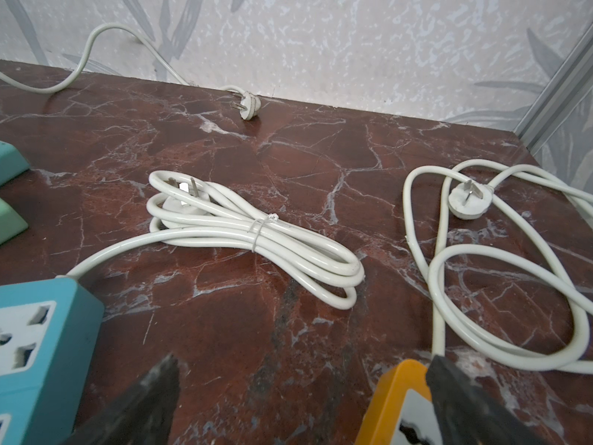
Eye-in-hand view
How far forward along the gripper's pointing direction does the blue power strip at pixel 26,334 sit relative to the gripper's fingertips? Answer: Roughly 3 centimetres.
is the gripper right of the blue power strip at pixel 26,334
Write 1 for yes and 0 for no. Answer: 1
